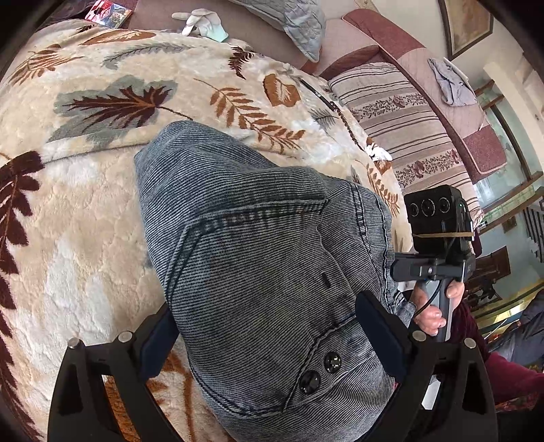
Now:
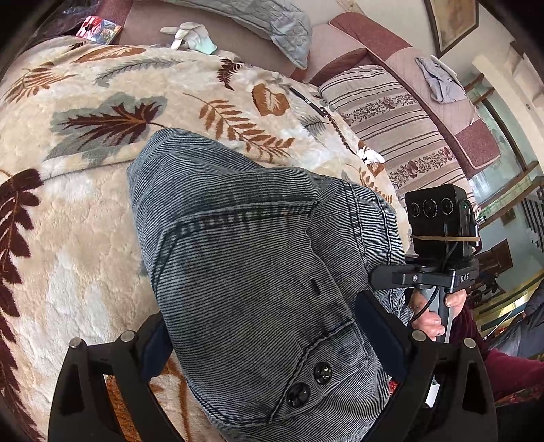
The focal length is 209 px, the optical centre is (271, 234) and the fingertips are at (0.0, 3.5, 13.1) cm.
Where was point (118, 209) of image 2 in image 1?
[123, 194]
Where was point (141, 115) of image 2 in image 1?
[150, 98]
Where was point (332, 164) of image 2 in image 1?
[341, 159]
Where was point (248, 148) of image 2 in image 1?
[260, 137]
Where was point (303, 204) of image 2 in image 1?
[316, 202]
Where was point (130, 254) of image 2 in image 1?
[135, 243]
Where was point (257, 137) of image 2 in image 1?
[268, 128]
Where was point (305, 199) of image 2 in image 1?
[317, 198]
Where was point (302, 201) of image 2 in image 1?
[315, 199]
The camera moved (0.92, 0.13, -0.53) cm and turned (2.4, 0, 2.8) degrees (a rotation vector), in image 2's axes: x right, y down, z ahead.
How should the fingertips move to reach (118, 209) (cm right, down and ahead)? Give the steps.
In image 1: (123, 194)
Lens distortion: too large to triangulate
Estimated depth ≈ 12.1 cm
Right of the camera ≈ -11.1 cm
Down from the camera ≈ -1.8 cm
From the fingertips = (right, down, depth) - fingertips = (-11.1, -1.8, 12.1) - (0.0, 3.5, 13.1) = (-11.1, -5.3, -1.0) cm
Between the fingers? no
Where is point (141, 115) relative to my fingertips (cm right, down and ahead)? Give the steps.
In image 1: (150, 98)
Lens distortion: too large to triangulate
Estimated depth ≈ 17.2 cm
Right of the camera ≈ -14.4 cm
Down from the camera ≈ -13.3 cm
From the fingertips = (right, down, depth) - fingertips = (-14.4, -13.3, 17.2) - (0.0, 3.5, 13.1) = (-14.4, -16.8, 4.1) cm
Between the fingers? no
